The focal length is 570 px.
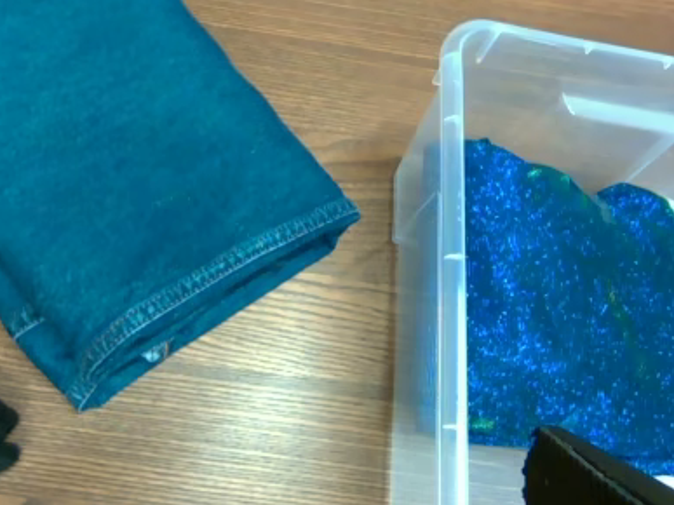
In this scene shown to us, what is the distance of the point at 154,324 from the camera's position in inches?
11.78

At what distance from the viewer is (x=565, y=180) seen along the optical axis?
411 mm

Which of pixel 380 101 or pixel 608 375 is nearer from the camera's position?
pixel 608 375

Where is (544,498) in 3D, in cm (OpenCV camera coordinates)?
(3.2, 3.9, 9.5)

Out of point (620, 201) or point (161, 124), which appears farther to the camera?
point (620, 201)

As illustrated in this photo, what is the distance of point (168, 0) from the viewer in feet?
1.261

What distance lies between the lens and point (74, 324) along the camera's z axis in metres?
0.290

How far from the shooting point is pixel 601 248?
15.85 inches

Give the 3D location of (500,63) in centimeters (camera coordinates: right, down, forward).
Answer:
(9.9, -11.6, 36.4)

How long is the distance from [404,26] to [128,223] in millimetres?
322

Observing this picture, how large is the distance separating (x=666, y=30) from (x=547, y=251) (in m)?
0.343

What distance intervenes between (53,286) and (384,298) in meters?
0.225

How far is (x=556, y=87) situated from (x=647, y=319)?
161 millimetres

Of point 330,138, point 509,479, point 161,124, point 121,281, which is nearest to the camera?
point 121,281

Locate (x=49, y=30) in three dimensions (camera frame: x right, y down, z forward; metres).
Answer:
(-0.189, -0.147, 0.347)

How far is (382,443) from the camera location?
0.381 m

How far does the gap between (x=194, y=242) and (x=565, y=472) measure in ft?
0.875

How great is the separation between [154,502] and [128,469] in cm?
2.5

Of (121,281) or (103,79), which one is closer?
(121,281)

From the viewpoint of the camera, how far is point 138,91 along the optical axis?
0.350 metres

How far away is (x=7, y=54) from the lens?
33.3cm

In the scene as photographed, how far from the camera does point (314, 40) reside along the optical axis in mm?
483

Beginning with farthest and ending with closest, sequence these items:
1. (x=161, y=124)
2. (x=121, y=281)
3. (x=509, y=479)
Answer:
1. (x=509, y=479)
2. (x=161, y=124)
3. (x=121, y=281)
